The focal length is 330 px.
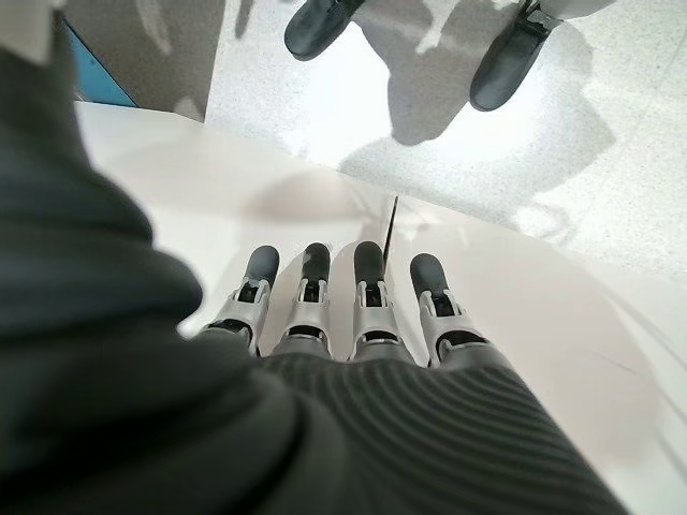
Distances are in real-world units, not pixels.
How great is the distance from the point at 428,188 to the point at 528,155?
0.150m

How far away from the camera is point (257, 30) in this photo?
588 millimetres

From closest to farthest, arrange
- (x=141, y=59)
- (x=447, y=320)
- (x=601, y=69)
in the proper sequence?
(x=447, y=320) < (x=601, y=69) < (x=141, y=59)

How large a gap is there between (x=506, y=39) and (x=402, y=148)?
19.6 cm

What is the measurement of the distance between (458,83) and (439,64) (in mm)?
41

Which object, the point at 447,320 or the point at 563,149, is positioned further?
the point at 563,149

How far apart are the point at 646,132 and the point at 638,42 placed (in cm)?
12.2

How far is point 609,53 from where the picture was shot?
482 mm

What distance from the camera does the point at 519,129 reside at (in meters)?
0.526

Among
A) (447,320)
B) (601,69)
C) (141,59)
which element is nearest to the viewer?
(447,320)

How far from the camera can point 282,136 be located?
2.013 ft

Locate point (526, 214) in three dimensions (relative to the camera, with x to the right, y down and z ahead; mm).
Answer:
(328, -39, 547)

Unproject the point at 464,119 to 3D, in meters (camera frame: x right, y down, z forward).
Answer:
(0.227, -0.187, 0.541)

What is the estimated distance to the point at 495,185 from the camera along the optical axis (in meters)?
0.549

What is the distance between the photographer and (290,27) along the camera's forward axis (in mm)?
523

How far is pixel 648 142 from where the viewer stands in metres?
0.492

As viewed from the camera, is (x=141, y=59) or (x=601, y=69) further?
(x=141, y=59)

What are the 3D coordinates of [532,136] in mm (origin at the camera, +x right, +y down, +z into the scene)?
(322, -154, 524)

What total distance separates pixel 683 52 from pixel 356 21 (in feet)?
1.469

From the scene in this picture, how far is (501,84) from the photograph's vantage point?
19.67 inches

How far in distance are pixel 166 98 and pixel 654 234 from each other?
0.822 meters

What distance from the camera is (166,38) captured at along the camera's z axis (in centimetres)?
60.8
